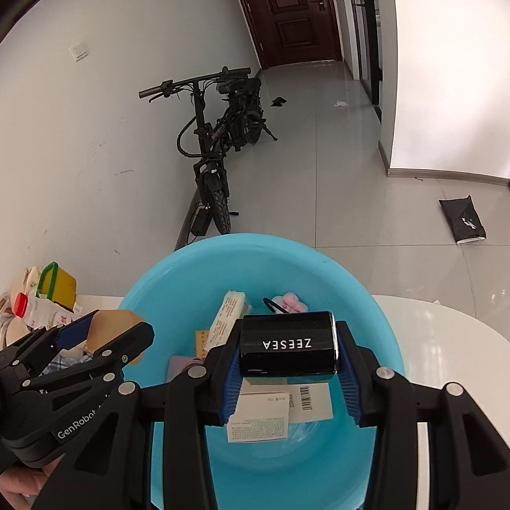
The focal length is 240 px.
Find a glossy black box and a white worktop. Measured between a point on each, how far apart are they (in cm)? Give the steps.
Glossy black box: pixel (286, 346), depth ≈ 9.4 cm
White worktop: pixel (467, 355), depth ≈ 23.4 cm
Difference in the image plane ≈ 24.8 cm
Depth difference = 23.4 - 9.4 = 14.0 cm
Distance = √(difference in the image plane² + depth difference²) = √(24.8² + 14.0²) = 28.5 cm
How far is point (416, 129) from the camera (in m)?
1.005
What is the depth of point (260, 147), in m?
1.699
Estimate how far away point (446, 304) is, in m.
0.911
